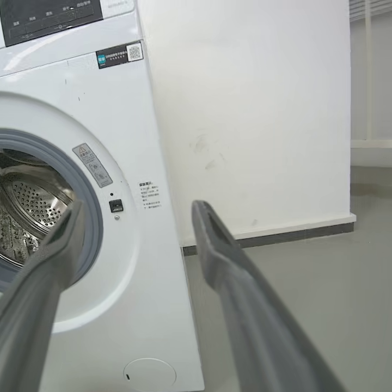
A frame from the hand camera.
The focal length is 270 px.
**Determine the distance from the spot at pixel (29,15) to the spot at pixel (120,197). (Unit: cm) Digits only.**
31.6

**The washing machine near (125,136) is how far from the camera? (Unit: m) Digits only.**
0.405

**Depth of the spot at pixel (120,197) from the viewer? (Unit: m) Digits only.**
0.455

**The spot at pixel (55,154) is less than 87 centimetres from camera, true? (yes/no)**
yes

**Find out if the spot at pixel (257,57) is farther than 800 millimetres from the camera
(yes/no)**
yes

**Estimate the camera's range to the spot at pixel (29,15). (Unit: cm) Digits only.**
35.1

